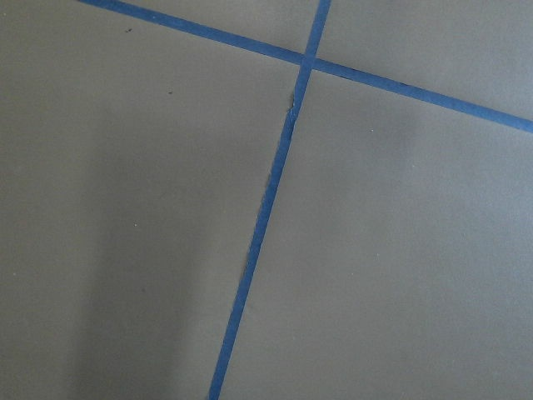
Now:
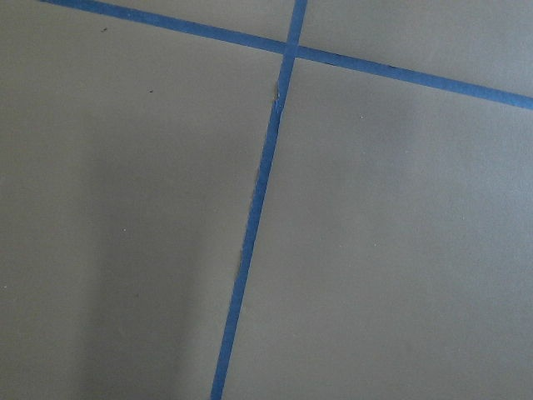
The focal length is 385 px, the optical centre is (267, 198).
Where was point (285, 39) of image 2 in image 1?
[303, 51]
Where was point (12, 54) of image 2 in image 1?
[37, 48]
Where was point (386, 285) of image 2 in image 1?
[385, 294]
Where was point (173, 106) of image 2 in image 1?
[191, 108]
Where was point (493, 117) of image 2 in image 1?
[498, 138]
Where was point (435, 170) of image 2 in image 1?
[439, 186]
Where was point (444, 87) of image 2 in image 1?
[452, 106]
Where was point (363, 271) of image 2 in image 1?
[364, 279]
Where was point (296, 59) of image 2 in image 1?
[313, 71]
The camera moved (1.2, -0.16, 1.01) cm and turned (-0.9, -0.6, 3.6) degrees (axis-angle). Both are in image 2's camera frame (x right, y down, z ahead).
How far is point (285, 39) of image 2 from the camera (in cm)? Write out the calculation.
Same point in image 1: (303, 51)
Lens distortion: small
Without the rotation = (303, 51) rotated by (0.9, 0.6, -3.6) degrees = (298, 42)
Shift in x = 298 − 285 = 13 px
Pixels from centre = 298 − 267 = 31 px
Depth = (focal length × move right − pixels from centre × move ahead) ÷ shift = (385 × 1.2 − 31 × 1.01) ÷ 13 = (462 − 31.31) ÷ 13 = 430.69 ÷ 13 = 33.1 cm
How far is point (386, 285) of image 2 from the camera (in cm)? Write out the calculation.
Same point in image 1: (385, 294)
Lens distortion: small
Without the rotation = (385, 294) rotated by (0.9, 0.6, -3.6) degrees = (395, 280)
Shift in x = 395 − 386 = 9 px, too small to triangulate
Estimated depth ≈ 34.6 cm
